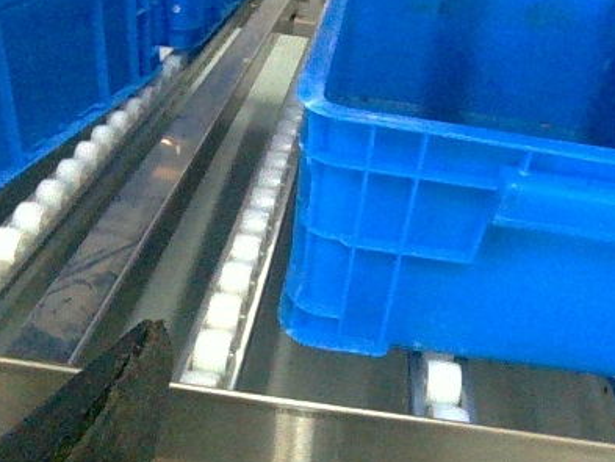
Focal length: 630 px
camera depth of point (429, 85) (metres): 0.72
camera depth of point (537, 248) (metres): 0.34
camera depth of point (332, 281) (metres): 0.37
